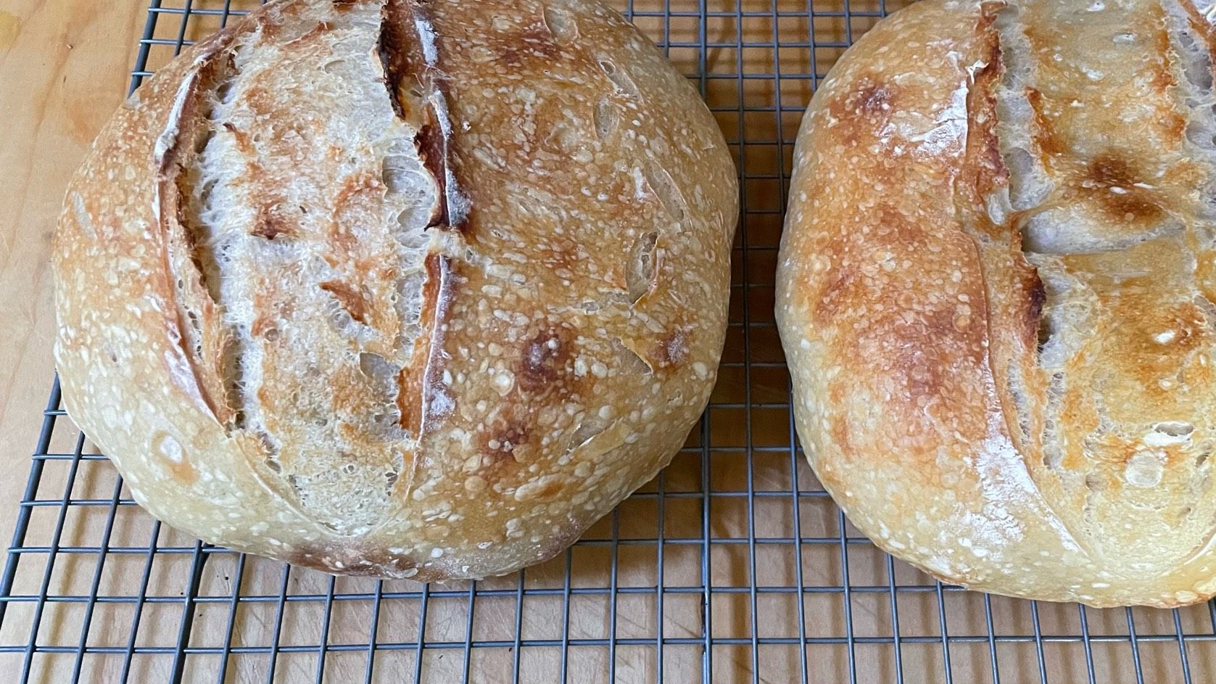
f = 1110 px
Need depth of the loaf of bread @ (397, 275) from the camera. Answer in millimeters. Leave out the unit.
341
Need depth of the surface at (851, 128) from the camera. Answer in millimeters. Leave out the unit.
398
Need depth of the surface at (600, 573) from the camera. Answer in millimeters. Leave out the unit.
413
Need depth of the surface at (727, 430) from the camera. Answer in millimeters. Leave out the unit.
435
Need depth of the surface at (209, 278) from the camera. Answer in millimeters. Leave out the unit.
343
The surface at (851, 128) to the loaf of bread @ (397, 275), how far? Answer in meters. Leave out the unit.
0.164
